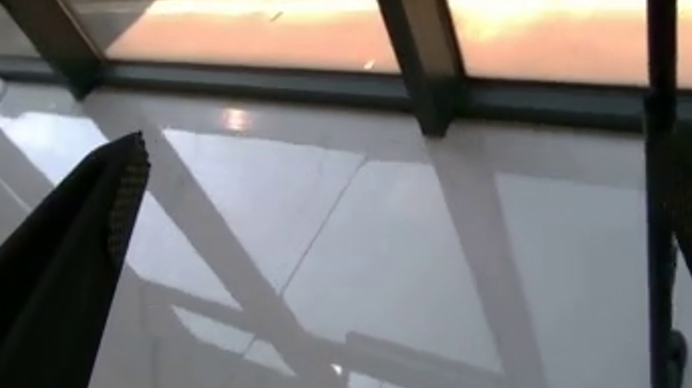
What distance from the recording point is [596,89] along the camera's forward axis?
120.3cm

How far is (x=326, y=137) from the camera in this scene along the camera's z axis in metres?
1.399

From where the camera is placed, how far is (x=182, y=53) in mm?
1731

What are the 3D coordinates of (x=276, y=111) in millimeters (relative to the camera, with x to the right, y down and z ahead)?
(-159, -191, 1511)

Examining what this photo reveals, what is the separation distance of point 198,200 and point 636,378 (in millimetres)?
905

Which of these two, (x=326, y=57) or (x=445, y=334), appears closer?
(x=445, y=334)

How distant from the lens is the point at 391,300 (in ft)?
3.694

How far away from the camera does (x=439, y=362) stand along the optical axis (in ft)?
3.413

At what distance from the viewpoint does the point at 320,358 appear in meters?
1.102

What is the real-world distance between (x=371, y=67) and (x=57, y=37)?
0.948m

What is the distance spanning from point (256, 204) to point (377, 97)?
33.4 cm

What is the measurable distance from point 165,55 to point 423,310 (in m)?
1.074

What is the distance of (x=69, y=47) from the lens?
1831mm

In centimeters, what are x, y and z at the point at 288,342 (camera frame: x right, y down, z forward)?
(-9.8, 25.4, 113.7)

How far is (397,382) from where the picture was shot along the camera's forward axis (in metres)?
1.042

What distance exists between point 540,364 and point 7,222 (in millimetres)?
1266

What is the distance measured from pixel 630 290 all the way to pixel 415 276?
1.117 feet

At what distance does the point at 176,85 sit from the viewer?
168.8cm

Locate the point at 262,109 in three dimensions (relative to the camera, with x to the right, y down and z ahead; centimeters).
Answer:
(-19.5, -19.9, 153.4)

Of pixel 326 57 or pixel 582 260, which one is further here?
pixel 326 57
